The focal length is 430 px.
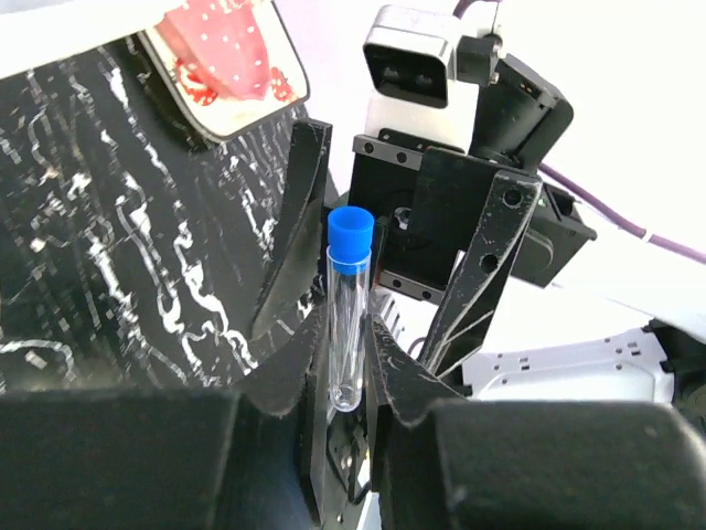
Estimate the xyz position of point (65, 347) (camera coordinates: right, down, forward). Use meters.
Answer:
(-0.163, 0.044, 0.240)

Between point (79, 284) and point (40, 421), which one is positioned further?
point (79, 284)

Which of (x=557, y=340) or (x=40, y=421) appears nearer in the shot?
(x=40, y=421)

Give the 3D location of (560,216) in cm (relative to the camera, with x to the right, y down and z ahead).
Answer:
(14.5, -3.7, 30.1)

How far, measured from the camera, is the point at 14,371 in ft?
0.702

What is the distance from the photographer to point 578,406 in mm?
35

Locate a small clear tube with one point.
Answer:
[345,331]

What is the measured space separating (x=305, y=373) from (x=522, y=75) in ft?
0.767

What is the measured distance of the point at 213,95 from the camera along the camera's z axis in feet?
1.434

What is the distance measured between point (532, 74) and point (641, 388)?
0.321 meters

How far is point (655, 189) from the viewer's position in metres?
0.641

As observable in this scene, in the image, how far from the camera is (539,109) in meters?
0.262

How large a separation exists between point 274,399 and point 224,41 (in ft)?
1.637

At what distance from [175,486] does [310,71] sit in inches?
30.72

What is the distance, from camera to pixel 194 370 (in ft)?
1.060

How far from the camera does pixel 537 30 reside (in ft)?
2.048

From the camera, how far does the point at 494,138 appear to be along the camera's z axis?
270 mm

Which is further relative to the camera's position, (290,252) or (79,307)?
(79,307)
